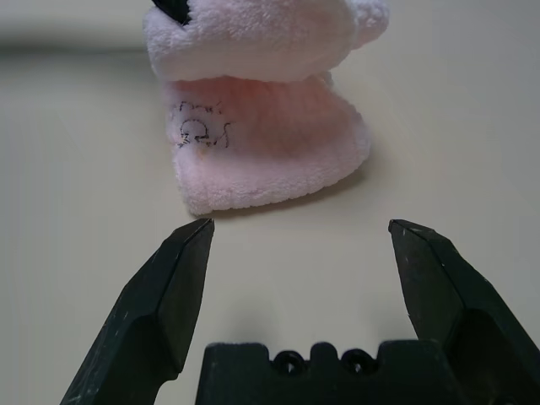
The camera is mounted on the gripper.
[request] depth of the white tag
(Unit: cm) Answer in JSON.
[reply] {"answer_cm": null}
